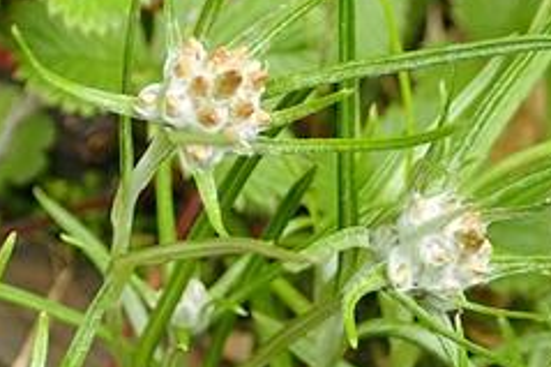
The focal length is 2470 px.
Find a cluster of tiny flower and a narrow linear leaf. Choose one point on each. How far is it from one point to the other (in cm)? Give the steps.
Cluster of tiny flower: pixel (208, 100), depth ~ 23.9 cm
Narrow linear leaf: pixel (420, 61), depth ~ 24.8 cm
Offset across the image ~ 2.2 cm
Depth offset = 24.8 - 23.9 = 0.9 cm
Straight-line distance = sqrt(offset across the image**2 + depth offset**2) = sqrt(2.2**2 + 0.9**2) = 2.4 cm
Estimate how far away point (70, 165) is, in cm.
39.3
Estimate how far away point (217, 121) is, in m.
0.24
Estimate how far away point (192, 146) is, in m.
0.24
